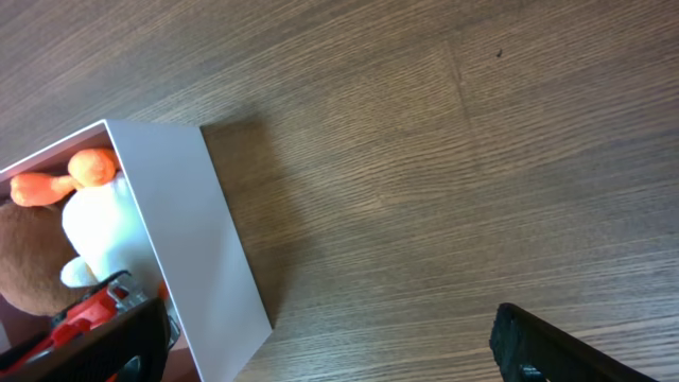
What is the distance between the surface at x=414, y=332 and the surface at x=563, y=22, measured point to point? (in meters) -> About 0.242 meters.
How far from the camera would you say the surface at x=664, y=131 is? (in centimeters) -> Somewhere near 21.5 centimeters.
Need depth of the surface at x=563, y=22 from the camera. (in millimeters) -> 221 millimeters, roughly.
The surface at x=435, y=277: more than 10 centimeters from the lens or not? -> yes
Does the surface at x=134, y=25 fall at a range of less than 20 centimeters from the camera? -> no
